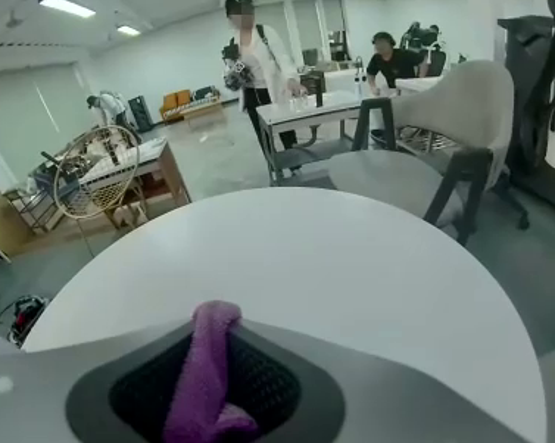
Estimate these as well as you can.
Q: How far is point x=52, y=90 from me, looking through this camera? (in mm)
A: 2798mm.
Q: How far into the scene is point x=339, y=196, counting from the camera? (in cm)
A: Roughly 30.9cm from the viewpoint.
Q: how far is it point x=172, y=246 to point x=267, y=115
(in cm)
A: About 132.7cm.
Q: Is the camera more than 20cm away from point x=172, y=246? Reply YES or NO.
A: YES
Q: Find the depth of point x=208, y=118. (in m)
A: Around 4.709m.
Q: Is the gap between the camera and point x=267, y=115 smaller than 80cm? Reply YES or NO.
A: NO
